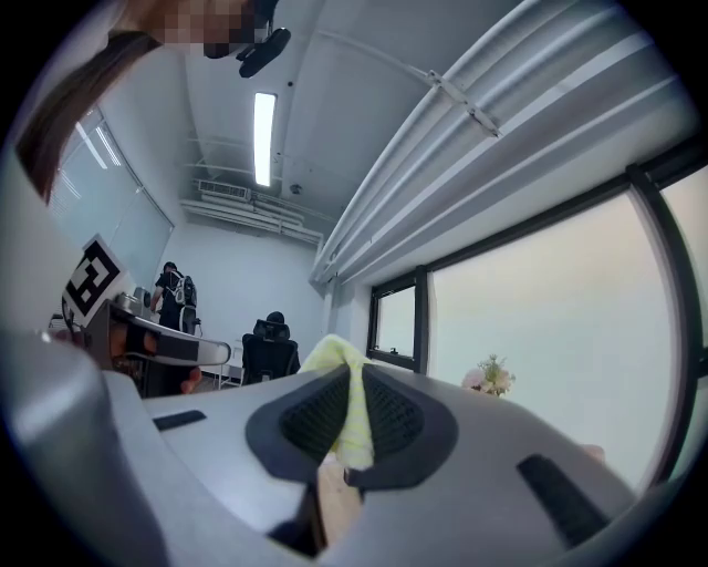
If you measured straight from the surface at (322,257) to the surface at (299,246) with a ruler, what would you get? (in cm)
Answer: 141.6cm.
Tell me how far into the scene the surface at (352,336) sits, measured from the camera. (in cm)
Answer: 215.5cm.
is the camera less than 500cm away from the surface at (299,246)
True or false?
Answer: True.
